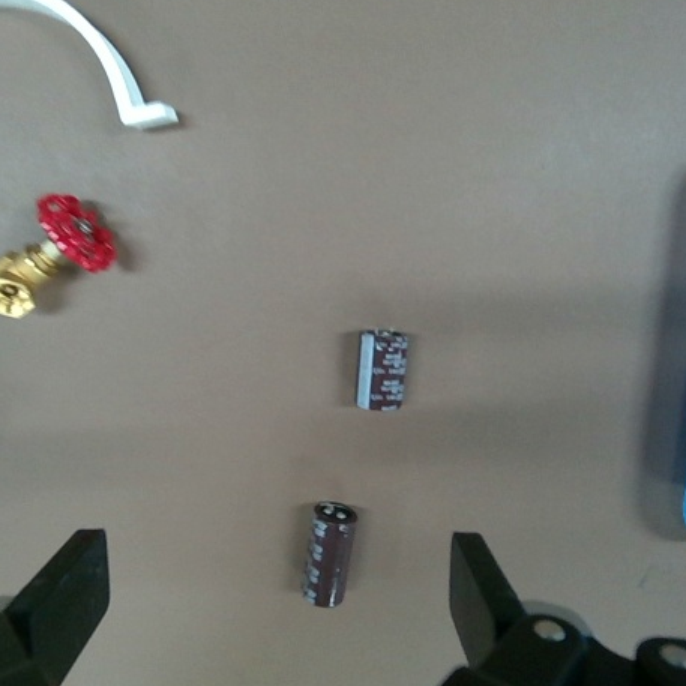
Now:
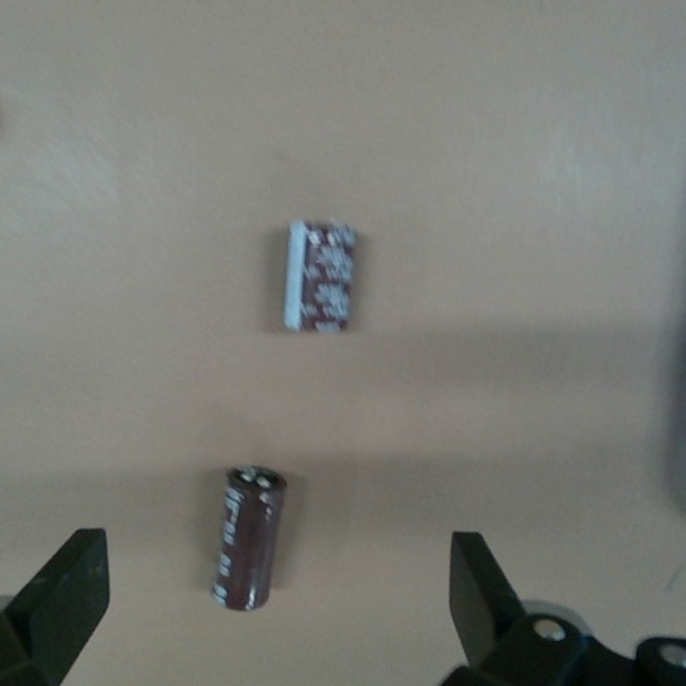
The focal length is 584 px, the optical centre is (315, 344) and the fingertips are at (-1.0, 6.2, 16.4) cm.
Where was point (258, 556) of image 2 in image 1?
[338, 568]
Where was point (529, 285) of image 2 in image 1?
[534, 370]
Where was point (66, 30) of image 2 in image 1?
[193, 193]
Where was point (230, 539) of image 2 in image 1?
[318, 557]
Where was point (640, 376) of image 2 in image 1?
[617, 429]
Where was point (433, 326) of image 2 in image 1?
[464, 402]
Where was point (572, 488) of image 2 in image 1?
[566, 513]
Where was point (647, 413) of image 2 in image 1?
[623, 457]
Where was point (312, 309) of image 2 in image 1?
[379, 397]
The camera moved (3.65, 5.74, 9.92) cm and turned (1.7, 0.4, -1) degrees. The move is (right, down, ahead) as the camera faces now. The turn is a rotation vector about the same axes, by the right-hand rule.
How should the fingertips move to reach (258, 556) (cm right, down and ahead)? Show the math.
Same point in image 1: (338, 568)
Lens distortion: small
Corrected for the turn = (338, 568) rotated by (-1.7, -0.4, 1) degrees = (330, 588)
Parallax in x = 330 - 258 = 72 px
Pixels from centre = 330 - 315 = 15 px
Depth = (focal length · move right - pixels from centre · move ahead) / parallax = (584 · 3.65 - 15 · 9.92) / 72 = (2131.6 - 148.8) / 72 = 1982.8 / 72 = 27.5 cm
Right of the camera = (x - centre x) · depth / focal length = (258 - 315) · 27.5 / 584 = -2.7 cm
Down from the camera = (y - centre y) · depth / focal length = (556 - 344) · 27.5 / 584 = 10.0 cm
Offset = (right, down, depth) - fingertips = (-2.7, 10.0, 27.5) - (-1.0, 6.2, 16.4) = (-1.7, 3.8, 11.1) cm
Between the fingers? no
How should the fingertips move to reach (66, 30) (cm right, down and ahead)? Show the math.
Same point in image 1: (193, 193)
Lens distortion: small
Corrected for the turn = (193, 193) rotated by (-1.7, -0.4, 1) degrees = (192, 209)
Parallax in y = 209 - 30 = 179 px
Pixels from centre = 209 - 344 = -135 px
Depth = (focal length · move down - pixels from centre · move ahead) / parallax = (584 · 5.74 - (-135) · 9.92) / 179 = (3352.16 - (-1339.2)) / 179 = 4691.36 / 179 = 26.2 cm
Right of the camera ≈ -11.3 cm
Down from the camera ≈ -14.2 cm
Offset = (right, down, depth) - fingertips = (-11.3, -14.2, 26.2) - (-1.0, 6.2, 16.4) = (-10.3, -20.4, 9.8) cm
Between the fingers? no
